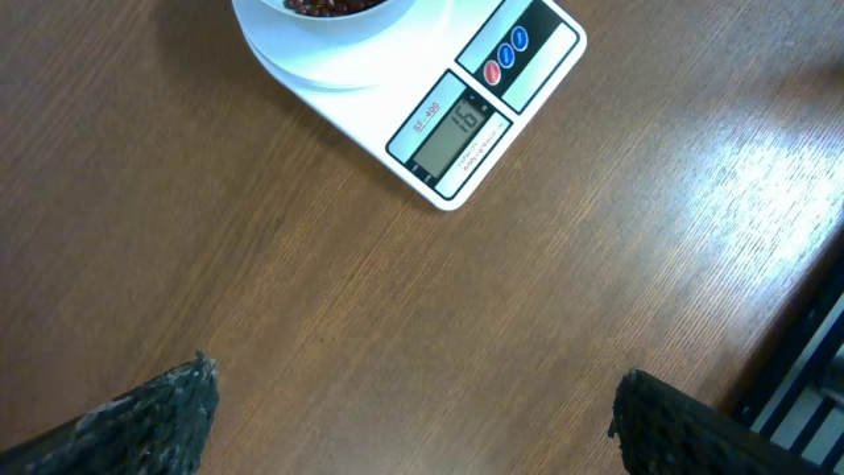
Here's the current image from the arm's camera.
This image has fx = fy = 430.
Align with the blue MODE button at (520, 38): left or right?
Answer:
right
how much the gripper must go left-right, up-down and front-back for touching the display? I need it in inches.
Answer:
right 1.1 inches; up 0.7 inches; forward 8.4 inches
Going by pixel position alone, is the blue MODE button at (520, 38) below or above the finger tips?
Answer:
above
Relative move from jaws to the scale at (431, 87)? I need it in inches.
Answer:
right 0.3 inches; up 1.5 inches; forward 8.7 inches
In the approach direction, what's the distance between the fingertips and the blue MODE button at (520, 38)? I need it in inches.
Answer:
9.4 inches
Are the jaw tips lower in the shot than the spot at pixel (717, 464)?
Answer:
no
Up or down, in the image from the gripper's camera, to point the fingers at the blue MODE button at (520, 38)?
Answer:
up
